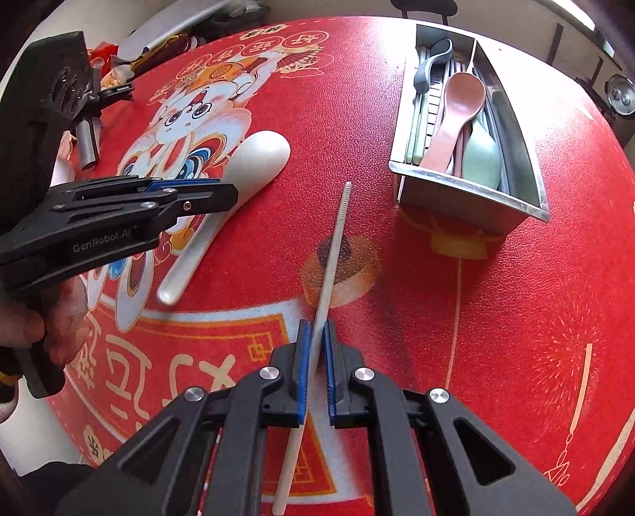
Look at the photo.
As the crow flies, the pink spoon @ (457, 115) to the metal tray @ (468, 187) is 90 millimeters.
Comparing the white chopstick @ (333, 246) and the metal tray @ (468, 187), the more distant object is the white chopstick.
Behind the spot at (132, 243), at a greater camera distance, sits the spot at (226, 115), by 129 millimeters.
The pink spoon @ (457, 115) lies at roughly 137 millimeters from the camera.
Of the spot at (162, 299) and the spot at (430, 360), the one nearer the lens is the spot at (430, 360).
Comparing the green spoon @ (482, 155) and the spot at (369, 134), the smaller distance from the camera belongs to the green spoon @ (482, 155).
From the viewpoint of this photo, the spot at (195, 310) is 150 millimeters away.
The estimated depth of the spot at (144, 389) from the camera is 139 millimeters.
